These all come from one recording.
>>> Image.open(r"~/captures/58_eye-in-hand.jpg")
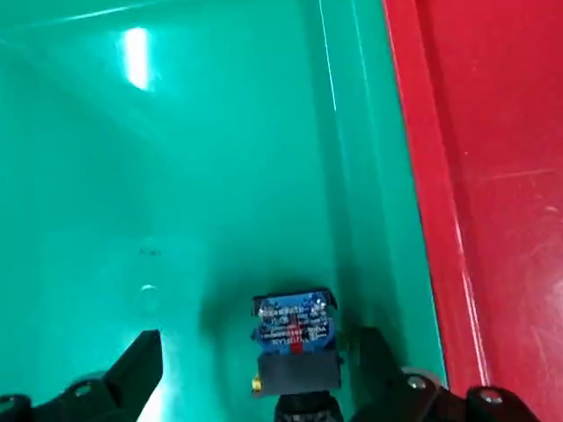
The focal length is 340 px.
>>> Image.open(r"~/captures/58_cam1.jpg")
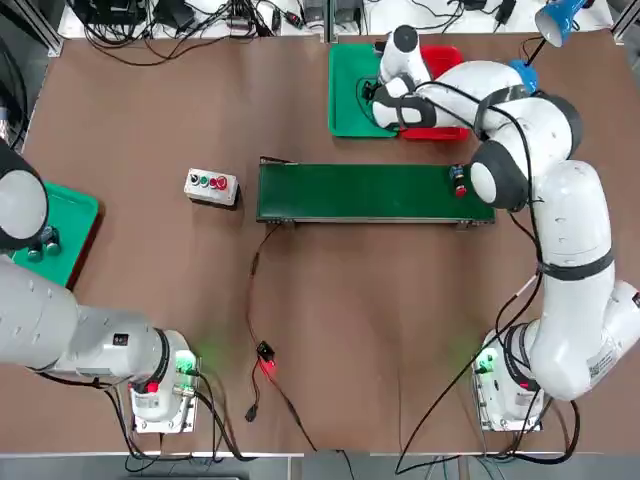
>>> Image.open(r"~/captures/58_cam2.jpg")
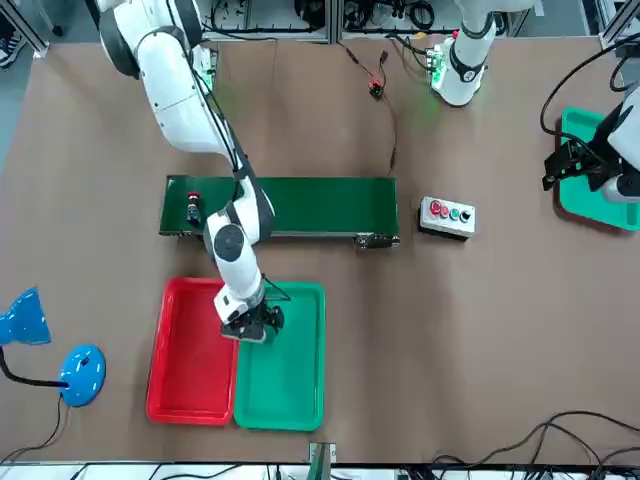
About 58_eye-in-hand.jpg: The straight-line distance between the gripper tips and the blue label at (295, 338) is 2.1cm.
